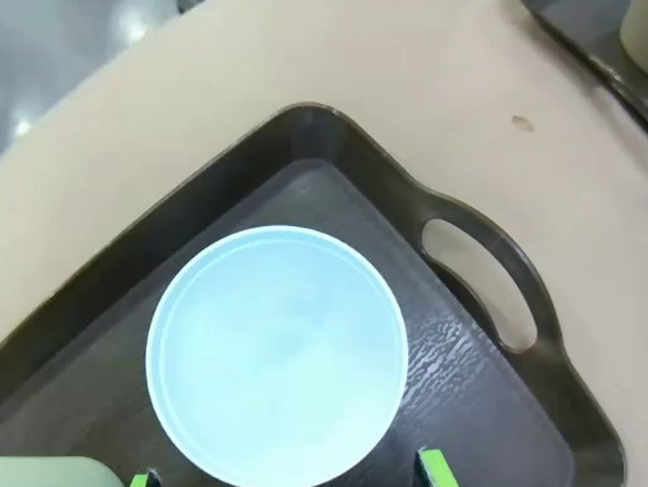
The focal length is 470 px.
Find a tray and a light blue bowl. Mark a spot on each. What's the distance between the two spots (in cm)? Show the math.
Tray: pixel (529, 443), depth: about 21.1 cm
Light blue bowl: pixel (279, 346), depth: about 19.2 cm
Difference in the image plane: about 14.5 cm
Depth difference = 21.1 - 19.2 = 1.9 cm
Straight-line distance = sqrt(difference in the image plane^2 + depth difference^2) = sqrt(14.5^2 + 1.9^2) = 14.6 cm
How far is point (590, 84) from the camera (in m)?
0.241
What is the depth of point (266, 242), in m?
0.200
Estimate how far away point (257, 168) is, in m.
0.259
